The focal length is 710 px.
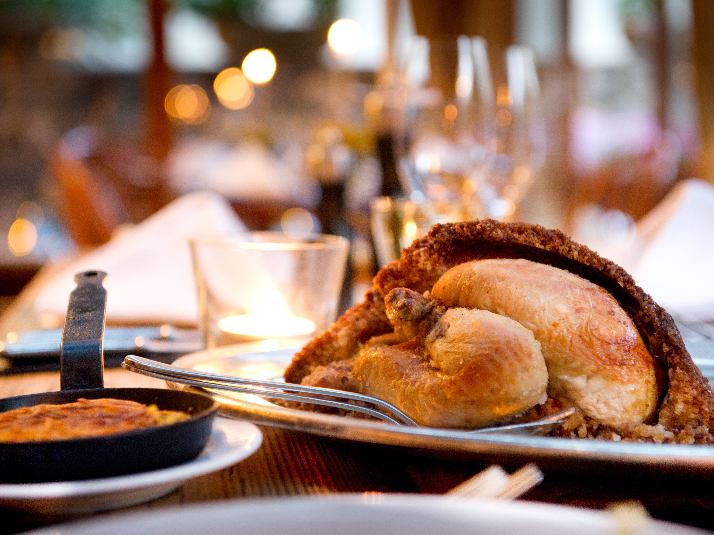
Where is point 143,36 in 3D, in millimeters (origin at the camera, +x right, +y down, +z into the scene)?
(-2360, -2563, 7930)

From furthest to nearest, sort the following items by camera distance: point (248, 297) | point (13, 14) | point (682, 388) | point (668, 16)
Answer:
point (13, 14) → point (668, 16) → point (248, 297) → point (682, 388)

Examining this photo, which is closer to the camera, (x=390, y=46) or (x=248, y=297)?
(x=248, y=297)

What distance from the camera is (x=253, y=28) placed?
8.62 metres

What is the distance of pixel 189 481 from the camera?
45 centimetres

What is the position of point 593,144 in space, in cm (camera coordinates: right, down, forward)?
(206, -107, 616)

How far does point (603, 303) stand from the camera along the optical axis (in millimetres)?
510

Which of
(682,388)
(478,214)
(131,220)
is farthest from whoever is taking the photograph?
(131,220)

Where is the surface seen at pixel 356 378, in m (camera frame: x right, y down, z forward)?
(0.00, 0.08, 0.54)

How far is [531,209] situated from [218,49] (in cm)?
475

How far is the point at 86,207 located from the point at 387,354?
2651mm

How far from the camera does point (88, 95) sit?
27.1 feet

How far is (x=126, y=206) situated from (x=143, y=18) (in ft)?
11.5

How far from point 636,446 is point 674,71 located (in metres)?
5.72

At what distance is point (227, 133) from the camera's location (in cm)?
869

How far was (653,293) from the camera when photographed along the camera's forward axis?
1149mm

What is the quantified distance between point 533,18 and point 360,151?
332 centimetres

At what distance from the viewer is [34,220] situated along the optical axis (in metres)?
7.90

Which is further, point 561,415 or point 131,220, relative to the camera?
point 131,220

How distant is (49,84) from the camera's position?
8.17 metres

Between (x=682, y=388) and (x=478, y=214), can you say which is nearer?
(x=682, y=388)

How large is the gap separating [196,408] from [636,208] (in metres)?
2.99

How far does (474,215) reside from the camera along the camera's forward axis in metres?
1.14
